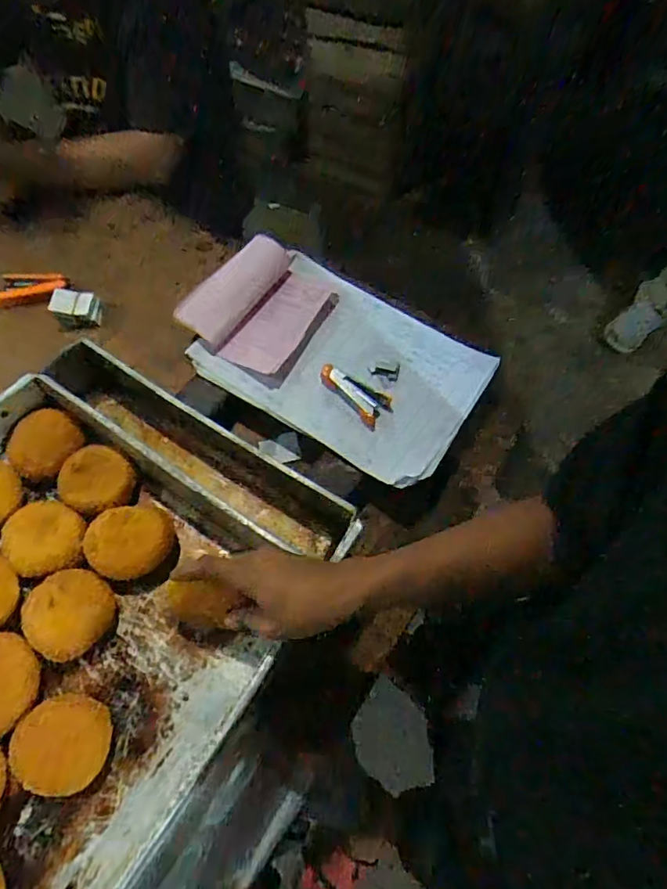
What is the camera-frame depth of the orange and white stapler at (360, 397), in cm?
64.7
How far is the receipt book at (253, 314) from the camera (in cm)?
68.9
